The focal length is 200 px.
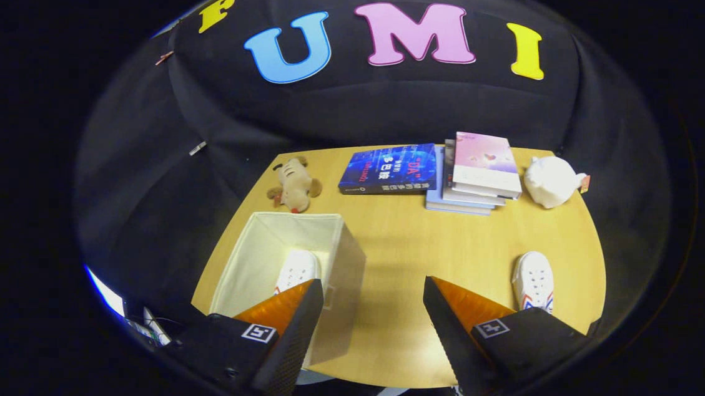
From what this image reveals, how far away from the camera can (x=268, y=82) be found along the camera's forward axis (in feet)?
2.165

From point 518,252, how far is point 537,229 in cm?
9.9

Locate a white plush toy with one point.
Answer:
(551, 181)

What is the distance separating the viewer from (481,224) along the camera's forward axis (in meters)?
0.407

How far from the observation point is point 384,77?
578mm

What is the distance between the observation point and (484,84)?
49.5cm

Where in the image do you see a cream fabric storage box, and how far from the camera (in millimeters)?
(343, 262), 301 millimeters

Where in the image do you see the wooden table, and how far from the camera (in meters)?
(418,243), 0.421 meters

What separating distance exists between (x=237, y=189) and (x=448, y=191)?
1078 mm

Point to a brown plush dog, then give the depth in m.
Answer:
(295, 185), 0.598 m

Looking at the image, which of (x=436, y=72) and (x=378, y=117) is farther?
(x=378, y=117)

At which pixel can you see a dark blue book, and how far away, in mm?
(387, 169), 543 mm

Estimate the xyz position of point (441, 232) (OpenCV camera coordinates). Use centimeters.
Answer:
(19.8, 8.9, 42.6)

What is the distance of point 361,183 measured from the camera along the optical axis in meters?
0.544

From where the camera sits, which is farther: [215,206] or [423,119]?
[215,206]

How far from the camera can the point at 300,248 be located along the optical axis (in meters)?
0.455

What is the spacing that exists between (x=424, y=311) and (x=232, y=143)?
116.1 cm

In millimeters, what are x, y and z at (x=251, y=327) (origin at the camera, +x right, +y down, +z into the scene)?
(-49, 67, 67)

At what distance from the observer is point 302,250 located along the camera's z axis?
0.452 metres

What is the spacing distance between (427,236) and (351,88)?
61.5cm

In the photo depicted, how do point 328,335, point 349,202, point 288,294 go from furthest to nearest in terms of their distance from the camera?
point 349,202 → point 328,335 → point 288,294

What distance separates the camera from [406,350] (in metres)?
0.252
